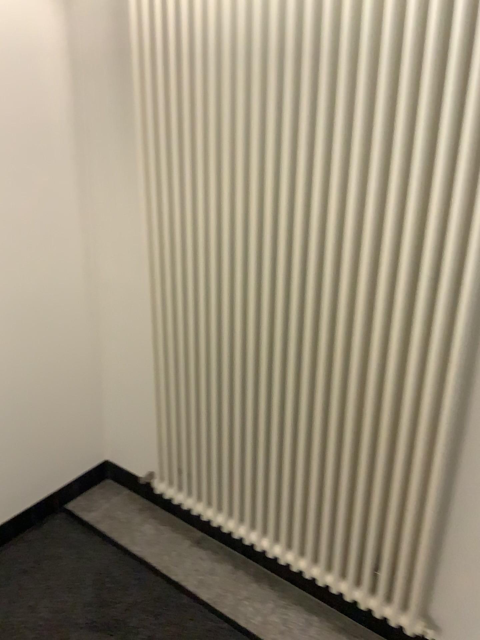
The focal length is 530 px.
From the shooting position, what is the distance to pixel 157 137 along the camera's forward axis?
1.55 meters

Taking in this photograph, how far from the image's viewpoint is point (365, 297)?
4.27ft

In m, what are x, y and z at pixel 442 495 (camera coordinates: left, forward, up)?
(-0.54, 1.41, -0.48)

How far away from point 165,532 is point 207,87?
5.13 feet

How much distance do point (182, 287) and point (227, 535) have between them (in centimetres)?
91

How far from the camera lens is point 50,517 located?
2080 millimetres

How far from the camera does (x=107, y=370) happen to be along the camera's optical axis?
7.05ft

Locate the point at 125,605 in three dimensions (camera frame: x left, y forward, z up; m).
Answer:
(0.37, 1.72, -0.94)

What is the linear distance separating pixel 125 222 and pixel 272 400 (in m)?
0.80

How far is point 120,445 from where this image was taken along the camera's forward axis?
223 cm

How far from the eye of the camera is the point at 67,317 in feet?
6.60

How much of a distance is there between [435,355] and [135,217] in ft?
3.51

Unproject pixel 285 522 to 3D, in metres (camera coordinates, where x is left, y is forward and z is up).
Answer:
(-0.14, 1.67, -0.65)

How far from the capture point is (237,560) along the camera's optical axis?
1.89m

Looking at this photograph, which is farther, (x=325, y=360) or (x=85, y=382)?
(x=85, y=382)

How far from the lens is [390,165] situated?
1154 mm

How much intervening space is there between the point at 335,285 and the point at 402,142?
375 millimetres

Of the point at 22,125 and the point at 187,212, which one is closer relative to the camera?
the point at 187,212

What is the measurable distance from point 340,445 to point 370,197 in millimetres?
676

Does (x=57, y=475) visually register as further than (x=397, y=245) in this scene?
Yes

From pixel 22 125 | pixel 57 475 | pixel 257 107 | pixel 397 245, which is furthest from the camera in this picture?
pixel 57 475

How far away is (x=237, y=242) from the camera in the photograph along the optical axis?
1.47 meters

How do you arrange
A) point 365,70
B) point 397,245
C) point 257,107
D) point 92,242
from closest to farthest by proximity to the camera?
1. point 365,70
2. point 397,245
3. point 257,107
4. point 92,242
